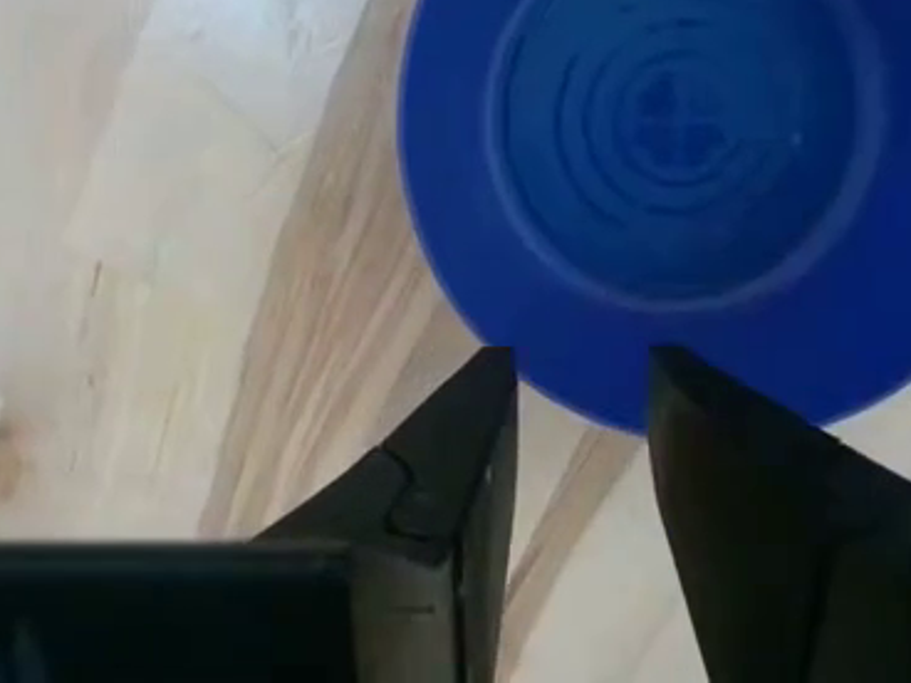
Euclidean distance to the blue bowl seen at [733, 80] from fingertips: 4.3 inches.
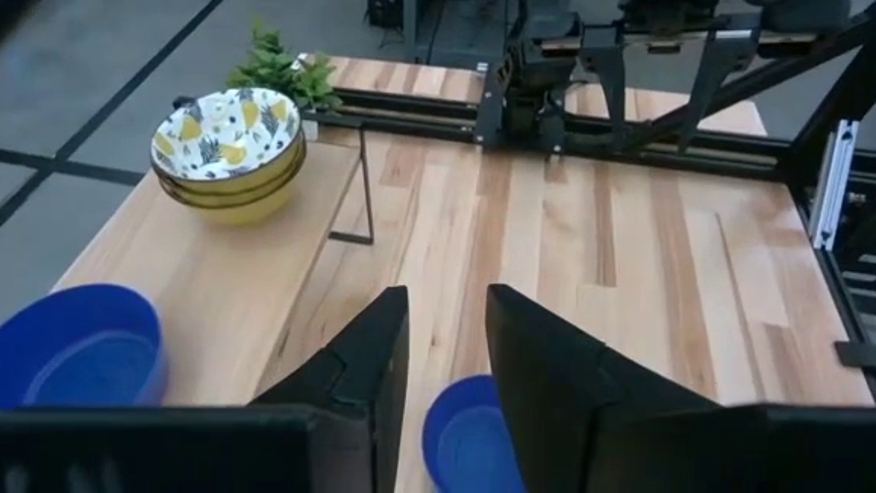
Euclidean distance to the blue bowl seen at [75, 354] from fingertips: 14.5 inches.
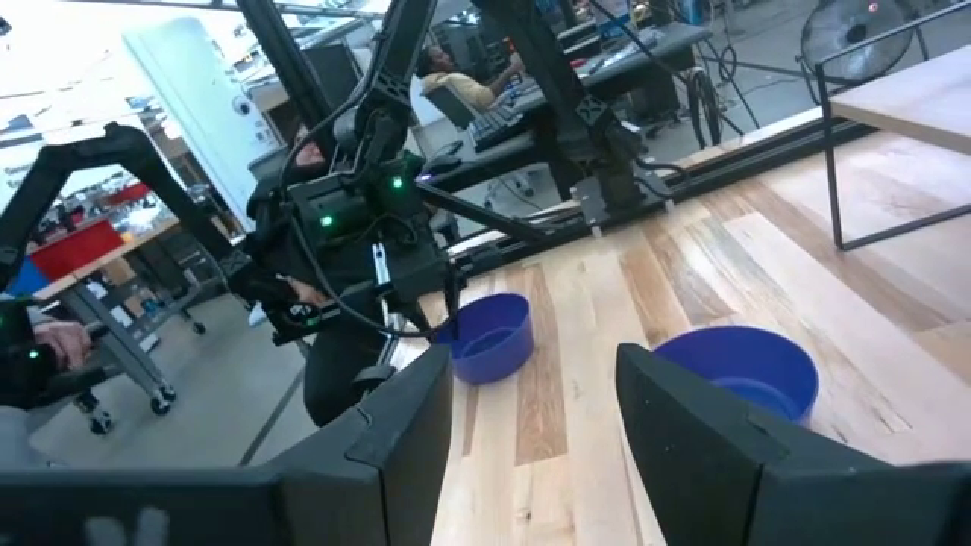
Euclidean distance to the blue bowl seen at [744, 357] from fingertips: 12.4 inches.
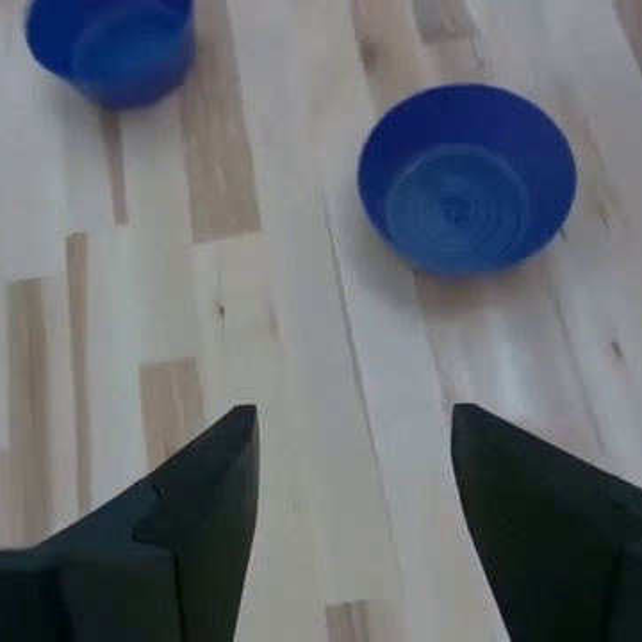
Euclidean distance to the blue bowl seen at [466, 172] from fingertips: 11.5 inches.
